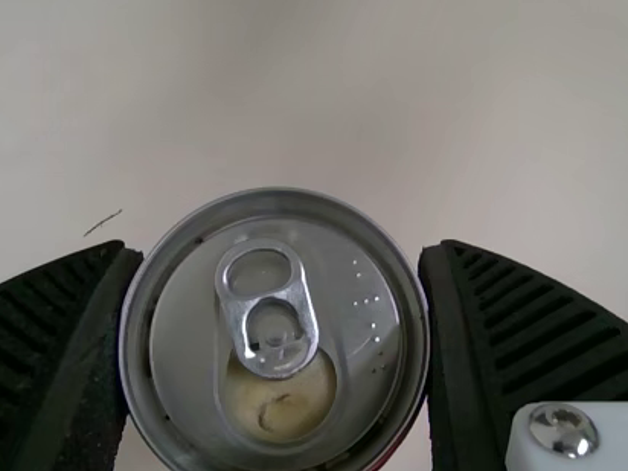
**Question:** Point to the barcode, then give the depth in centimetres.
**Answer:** I can't spot any barcode.

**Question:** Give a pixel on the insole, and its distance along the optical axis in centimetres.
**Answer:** I can't find the insole in this picture.

